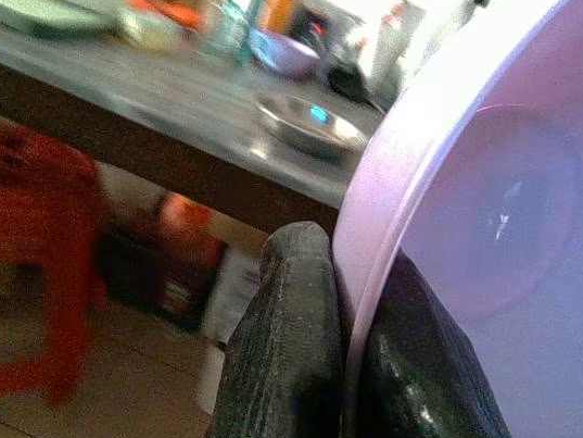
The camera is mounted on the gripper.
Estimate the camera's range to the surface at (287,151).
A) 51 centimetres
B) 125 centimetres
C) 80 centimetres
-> A)
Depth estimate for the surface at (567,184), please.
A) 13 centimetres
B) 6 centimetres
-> A)
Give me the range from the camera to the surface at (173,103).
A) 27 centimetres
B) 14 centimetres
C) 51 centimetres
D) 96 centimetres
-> C)
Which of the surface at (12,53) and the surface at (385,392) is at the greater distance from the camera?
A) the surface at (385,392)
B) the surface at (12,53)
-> B)
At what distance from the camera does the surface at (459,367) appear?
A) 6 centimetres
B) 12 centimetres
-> A)
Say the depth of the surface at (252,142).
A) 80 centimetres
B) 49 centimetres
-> B)
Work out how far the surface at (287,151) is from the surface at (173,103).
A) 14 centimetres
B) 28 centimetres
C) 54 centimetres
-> A)
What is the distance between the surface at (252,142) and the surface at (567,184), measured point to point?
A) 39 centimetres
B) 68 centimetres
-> A)
